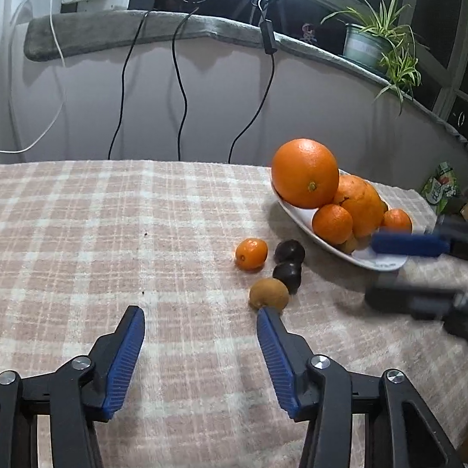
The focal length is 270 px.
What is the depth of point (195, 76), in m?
0.40
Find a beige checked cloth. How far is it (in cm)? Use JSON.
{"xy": [55, 258], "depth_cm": 18.7}
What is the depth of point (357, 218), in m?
0.22
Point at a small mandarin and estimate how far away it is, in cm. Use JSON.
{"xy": [250, 254], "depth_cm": 20.3}
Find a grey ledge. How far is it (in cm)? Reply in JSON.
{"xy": [162, 26], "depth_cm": 31.5}
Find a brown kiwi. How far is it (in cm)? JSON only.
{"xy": [269, 293], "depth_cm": 17.2}
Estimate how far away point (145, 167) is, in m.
0.29
